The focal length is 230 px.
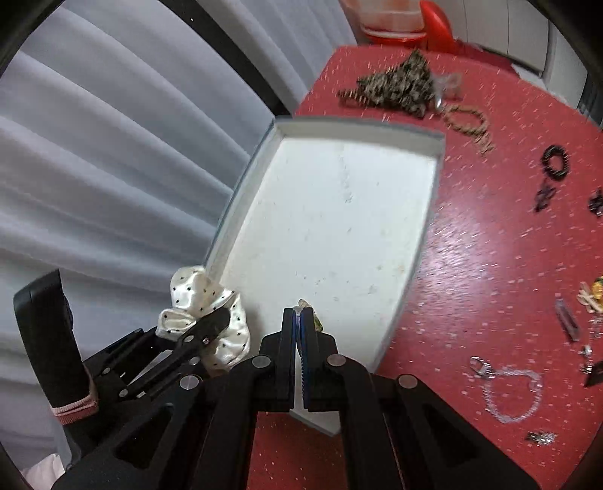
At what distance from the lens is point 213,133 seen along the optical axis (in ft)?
1.21

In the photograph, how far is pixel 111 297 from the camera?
38.6 cm

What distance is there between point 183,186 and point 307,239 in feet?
0.92

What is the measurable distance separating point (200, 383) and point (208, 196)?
0.41m

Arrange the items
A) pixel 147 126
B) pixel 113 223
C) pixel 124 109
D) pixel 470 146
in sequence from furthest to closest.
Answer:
pixel 113 223, pixel 147 126, pixel 124 109, pixel 470 146

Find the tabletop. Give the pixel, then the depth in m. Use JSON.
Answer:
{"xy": [490, 245], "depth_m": 0.158}

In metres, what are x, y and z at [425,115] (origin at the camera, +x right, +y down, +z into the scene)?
(0.158, -0.172, 0.208)

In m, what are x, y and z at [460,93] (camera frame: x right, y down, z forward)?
(0.212, -0.209, 0.181)

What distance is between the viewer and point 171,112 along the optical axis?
0.29 m

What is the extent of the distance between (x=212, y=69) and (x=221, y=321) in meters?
0.42

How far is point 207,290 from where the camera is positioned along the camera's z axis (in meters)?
0.18

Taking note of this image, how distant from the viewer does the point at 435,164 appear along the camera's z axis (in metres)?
0.19

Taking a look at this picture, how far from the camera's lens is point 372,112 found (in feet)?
0.79

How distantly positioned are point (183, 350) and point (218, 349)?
0.149 ft

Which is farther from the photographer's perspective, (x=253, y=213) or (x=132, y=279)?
(x=132, y=279)

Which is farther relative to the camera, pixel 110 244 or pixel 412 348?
pixel 110 244

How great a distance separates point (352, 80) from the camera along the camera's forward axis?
0.882 ft

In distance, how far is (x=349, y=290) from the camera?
0.680 feet
